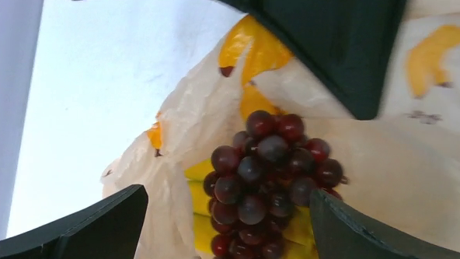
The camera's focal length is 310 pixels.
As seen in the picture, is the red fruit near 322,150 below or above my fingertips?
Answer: above
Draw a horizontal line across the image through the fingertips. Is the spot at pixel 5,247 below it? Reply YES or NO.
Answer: YES
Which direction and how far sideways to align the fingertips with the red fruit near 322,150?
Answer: 6.0 cm to the right
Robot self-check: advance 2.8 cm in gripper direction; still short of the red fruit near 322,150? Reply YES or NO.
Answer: YES
